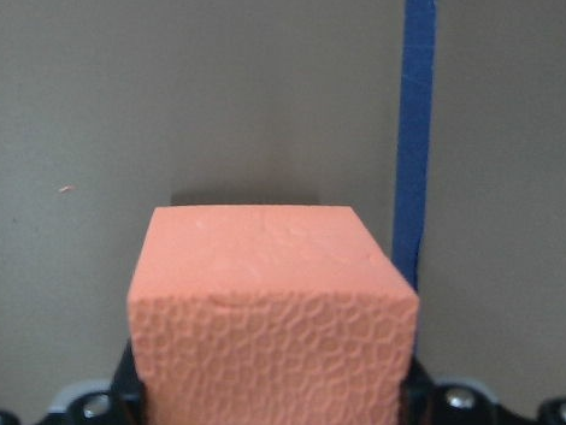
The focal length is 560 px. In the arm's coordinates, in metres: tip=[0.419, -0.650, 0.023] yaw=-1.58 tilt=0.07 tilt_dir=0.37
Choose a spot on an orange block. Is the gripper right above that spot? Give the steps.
Orange block: pixel (272, 316)
Spot straight below the gripper: (259, 345)
Error right in the picture ≈ 0.002 m
Error up in the picture ≈ 0.021 m
Picture right, in the arm's axes = (cos(yaw), sin(yaw)) = (cos(-1.58), sin(-1.58)) = (-0.009, -1.000)
Picture up, in the arm's axes = (-sin(yaw), cos(yaw)) = (1.000, -0.009)
Move = error right × picture right + error up × picture up = 0.002 × (-0.009, -1.000) + 0.021 × (1.000, -0.009) = (0.021, -0.002) m
Target = tip + move = (0.419, -0.650) + (0.021, -0.002) = (0.440, -0.652) m
Length of the move = √(0.021² + (-0.002)²) = 0.021 m
Lined up (within 0.02 m)? 0.021 ≥ 0.02, so no
